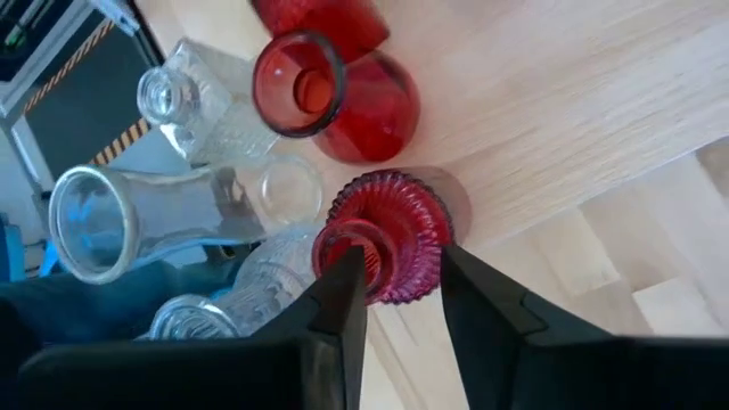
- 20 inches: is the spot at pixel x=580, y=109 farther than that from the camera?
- No.
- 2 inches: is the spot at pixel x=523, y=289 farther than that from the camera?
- Yes.
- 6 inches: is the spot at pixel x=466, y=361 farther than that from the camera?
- No.
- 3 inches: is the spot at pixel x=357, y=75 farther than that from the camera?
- Yes.
